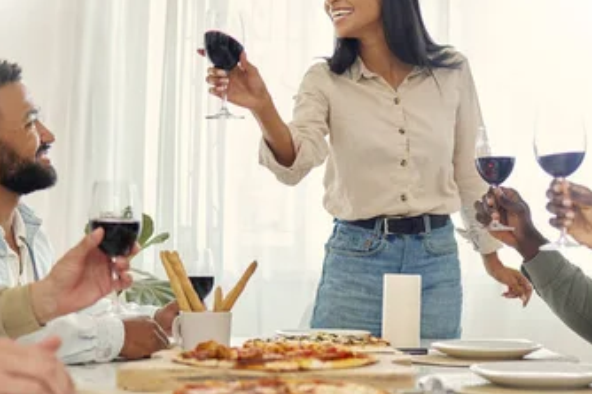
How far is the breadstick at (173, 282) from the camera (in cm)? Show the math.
Edge pixels: (164, 250), (186, 312)
True size ≈ 10.7 cm
Size in pixels = √((186 - 164)² + (312 - 250)²) = 66 px
Focal length ≈ 1170 px
Depth = focal length × true size / size in pixels = 1170 × 10.7 / 66 = 189.7 cm
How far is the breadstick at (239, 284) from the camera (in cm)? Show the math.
Edge pixels: (256, 260), (223, 310)
True size ≈ 9.9 cm
Size in pixels = √((256 - 223)² + (310 - 260)²) = 60 px
Depth = focal length × true size / size in pixels = 1170 × 9.9 / 60 = 193.1 cm
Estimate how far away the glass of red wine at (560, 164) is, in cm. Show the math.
Edge pixels: (559, 104), (559, 250)
True size ≈ 24.3 cm
Size in pixels = 250 - 104 = 146 px
Depth = focal length × true size / size in pixels = 1170 × 24.3 / 146 = 194.7 cm
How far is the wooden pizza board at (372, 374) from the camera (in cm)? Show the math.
Edge pixels: (114, 376), (418, 370)
True size ≈ 38.7 cm
Size in pixels = √((418 - 114)² + (376 - 370)²) = 304 px
Depth = focal length × true size / size in pixels = 1170 × 38.7 / 304 = 148.9 cm
